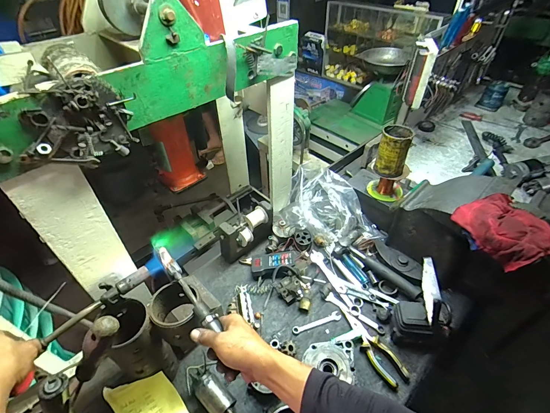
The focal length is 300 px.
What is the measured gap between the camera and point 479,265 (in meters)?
0.692

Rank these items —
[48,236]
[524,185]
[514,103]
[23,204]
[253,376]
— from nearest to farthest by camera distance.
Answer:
[253,376] < [23,204] < [48,236] < [524,185] < [514,103]

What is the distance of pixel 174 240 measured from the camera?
43.45 inches

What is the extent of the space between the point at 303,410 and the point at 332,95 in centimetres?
196.4

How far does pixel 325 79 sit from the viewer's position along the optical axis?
201.2cm

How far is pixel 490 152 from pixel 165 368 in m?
1.387

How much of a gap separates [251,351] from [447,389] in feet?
5.111

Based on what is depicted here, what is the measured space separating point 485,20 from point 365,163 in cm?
83.3

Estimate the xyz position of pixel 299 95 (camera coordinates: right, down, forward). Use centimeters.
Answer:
(18.2, -82.9, 221.1)

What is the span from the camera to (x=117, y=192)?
2.394 m

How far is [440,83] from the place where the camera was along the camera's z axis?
1105 millimetres

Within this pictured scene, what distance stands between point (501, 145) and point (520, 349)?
975 millimetres

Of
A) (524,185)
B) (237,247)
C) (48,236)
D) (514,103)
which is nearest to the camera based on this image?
(48,236)

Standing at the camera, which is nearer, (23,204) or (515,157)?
(23,204)

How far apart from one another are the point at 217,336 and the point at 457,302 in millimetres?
681

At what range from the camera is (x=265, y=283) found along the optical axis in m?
0.805

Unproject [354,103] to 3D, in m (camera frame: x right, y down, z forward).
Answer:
(0.453, -0.591, 1.696)

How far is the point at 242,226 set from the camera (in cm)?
81.9

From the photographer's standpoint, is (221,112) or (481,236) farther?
(221,112)

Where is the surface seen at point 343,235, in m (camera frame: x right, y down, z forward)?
(0.209, 0.088, 0.905)

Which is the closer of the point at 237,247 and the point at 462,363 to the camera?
the point at 237,247

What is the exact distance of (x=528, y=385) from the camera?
1.394 metres

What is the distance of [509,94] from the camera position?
1.551 meters
